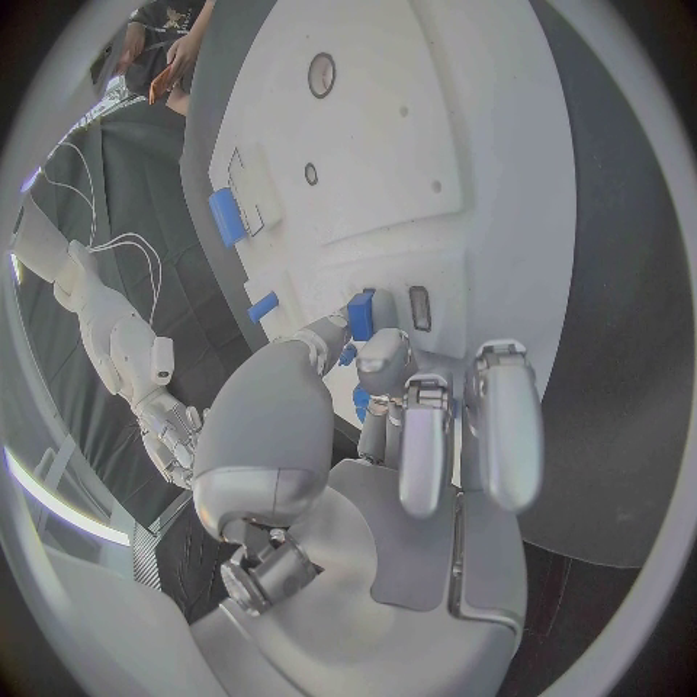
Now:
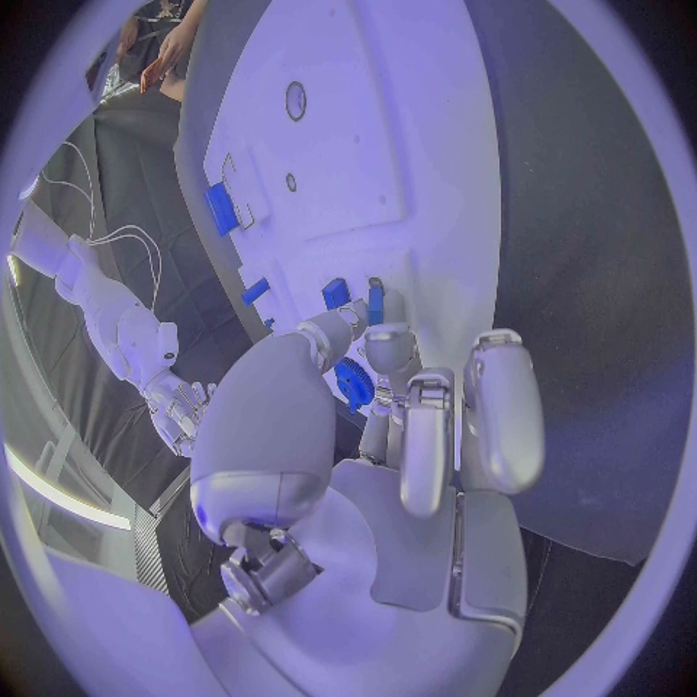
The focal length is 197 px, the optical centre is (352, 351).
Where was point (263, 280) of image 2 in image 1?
[272, 295]
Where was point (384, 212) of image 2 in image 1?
[437, 202]
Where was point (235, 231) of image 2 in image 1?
[242, 241]
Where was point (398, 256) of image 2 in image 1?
[453, 258]
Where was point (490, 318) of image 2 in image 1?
[554, 333]
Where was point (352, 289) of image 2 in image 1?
[386, 302]
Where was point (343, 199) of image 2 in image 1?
[381, 188]
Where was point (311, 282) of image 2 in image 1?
[330, 295]
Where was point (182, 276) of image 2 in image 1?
[186, 293]
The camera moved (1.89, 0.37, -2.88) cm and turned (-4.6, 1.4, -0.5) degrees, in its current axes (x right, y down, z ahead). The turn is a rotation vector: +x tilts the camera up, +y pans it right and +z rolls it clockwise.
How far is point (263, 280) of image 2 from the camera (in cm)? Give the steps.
Match in image 1: (272, 295)
Lens distortion: too large to triangulate
Estimated depth ≈ 24.1 cm
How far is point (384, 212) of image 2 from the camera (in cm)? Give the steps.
Match in image 1: (437, 202)
Lens distortion: too large to triangulate
Estimated depth ≈ 9.8 cm
